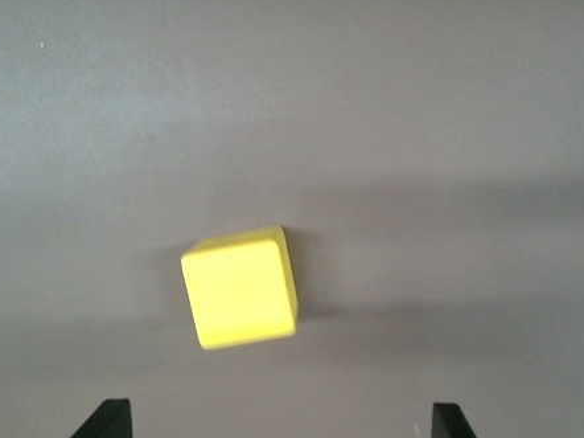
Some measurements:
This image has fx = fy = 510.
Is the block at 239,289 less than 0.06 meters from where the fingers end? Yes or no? no
